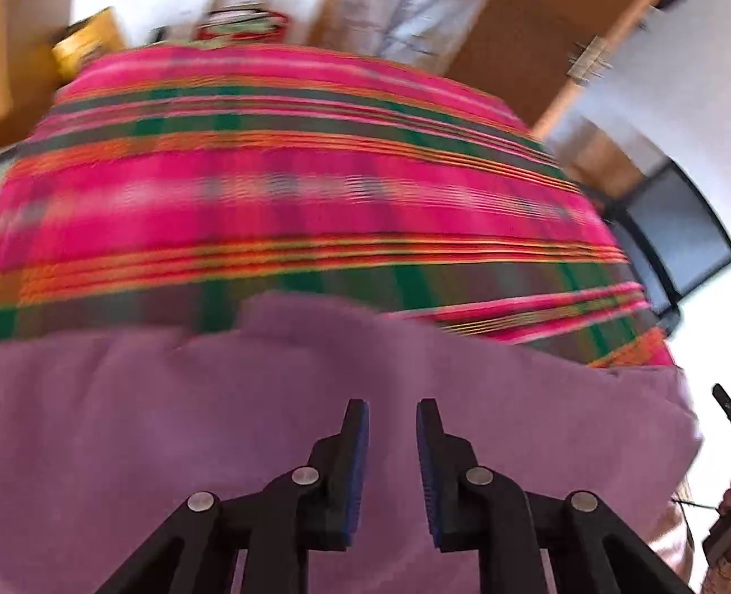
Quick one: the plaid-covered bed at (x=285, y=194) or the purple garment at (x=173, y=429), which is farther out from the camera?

The plaid-covered bed

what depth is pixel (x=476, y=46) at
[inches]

51.8 in

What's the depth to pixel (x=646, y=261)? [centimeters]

88.8 cm

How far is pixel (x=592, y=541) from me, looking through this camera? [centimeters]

4.5 cm

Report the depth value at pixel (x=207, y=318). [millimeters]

185 mm

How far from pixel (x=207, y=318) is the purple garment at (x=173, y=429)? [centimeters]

7.1 cm

